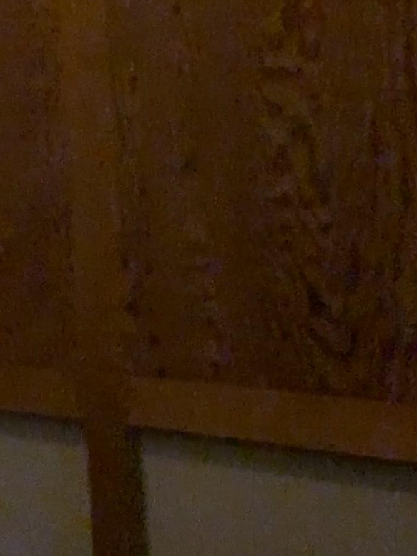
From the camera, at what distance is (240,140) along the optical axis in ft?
5.97

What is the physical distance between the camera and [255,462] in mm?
1955

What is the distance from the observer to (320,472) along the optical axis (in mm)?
1895

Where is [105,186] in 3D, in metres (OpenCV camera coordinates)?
(-0.20, -0.18, 1.97)

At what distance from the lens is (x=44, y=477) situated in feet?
7.23

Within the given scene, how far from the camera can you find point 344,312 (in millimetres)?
1789

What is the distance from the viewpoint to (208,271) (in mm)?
1898

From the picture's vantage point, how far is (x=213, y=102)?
183cm

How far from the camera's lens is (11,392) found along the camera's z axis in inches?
85.4

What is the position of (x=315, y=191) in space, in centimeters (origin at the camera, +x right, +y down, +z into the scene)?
(19, -15, 177)

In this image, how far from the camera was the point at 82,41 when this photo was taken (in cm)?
193

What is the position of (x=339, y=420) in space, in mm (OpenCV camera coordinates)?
(227, 247, 1827)
